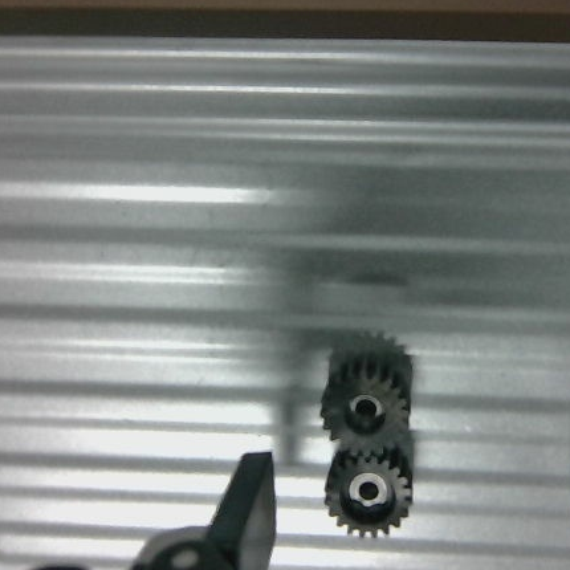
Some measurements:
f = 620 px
(1) Sideways distance, fingertips to the ribbed metal tray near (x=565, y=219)? I need it in centimeters.
Solution: right 3.3
(2) In the wrist camera image, does the gripper need to move up or down to point straight at the ribbed metal tray?
Solution: up
